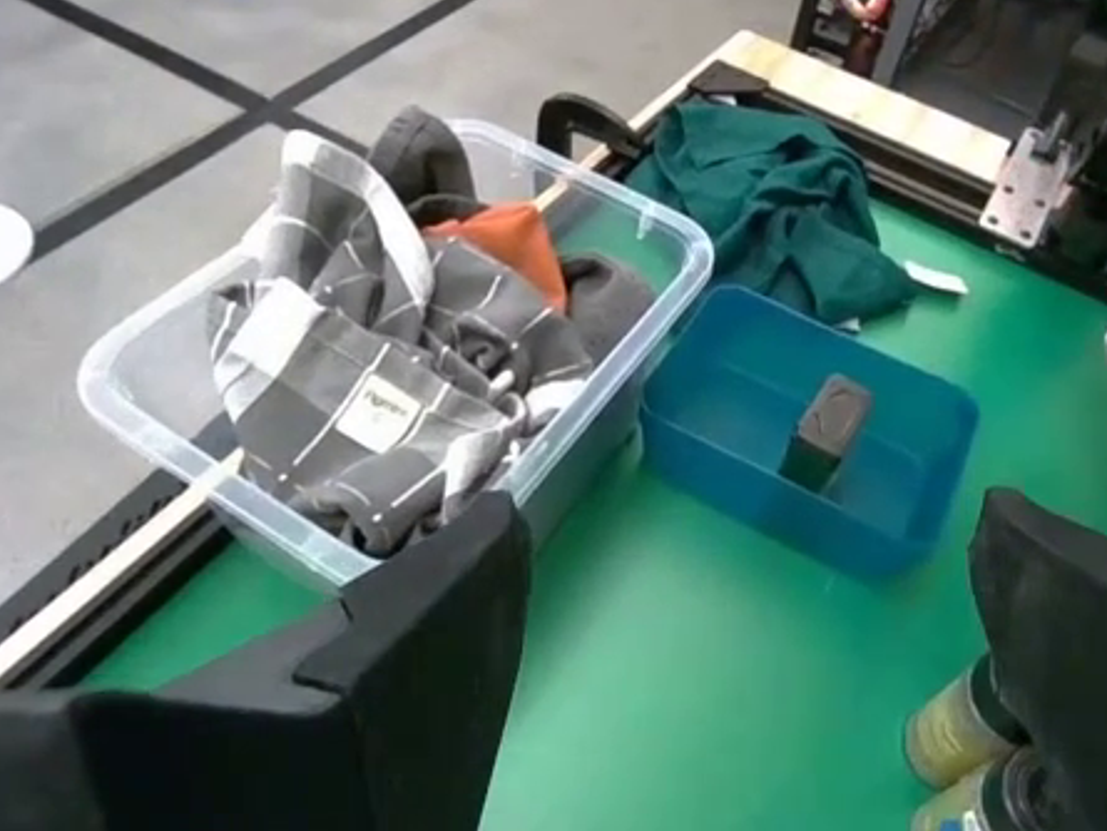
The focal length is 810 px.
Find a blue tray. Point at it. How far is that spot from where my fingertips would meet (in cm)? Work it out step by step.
Where the fingertips would meet: at (749, 534), depth ≈ 11.0 cm
Blue tray: at (730, 389), depth ≈ 56.3 cm
Ahead = object depth − fingertip depth = 56.3 − 11.0 = 45.3 cm
Right of the fingertips ≈ 2.9 cm
Down from the fingertips ≈ -2.2 cm
Straight-line distance = √(ahead² + right² + down²) = √(45.3² + 2.9² + (-2.2)²) = 45.4 cm
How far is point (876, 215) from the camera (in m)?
0.71
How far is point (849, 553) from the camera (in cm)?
46.5
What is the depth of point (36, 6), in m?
2.22
